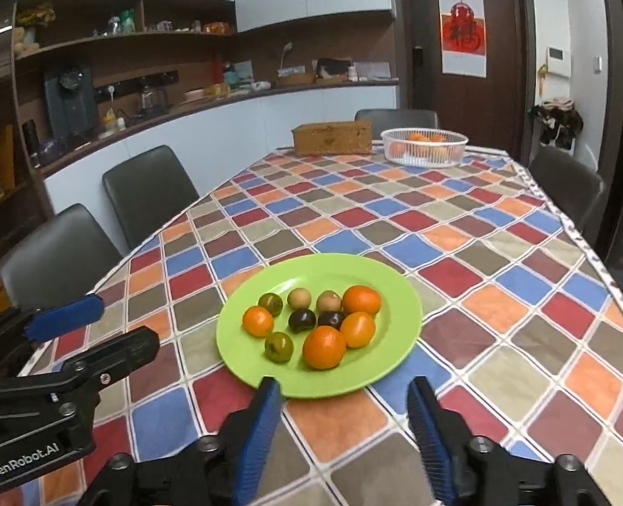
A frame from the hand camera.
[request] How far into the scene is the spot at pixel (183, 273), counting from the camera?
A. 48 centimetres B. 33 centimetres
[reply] A
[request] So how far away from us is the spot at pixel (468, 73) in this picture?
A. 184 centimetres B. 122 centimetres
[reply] A
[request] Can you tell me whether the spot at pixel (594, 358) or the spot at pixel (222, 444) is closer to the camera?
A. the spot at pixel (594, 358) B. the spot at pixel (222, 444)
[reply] B
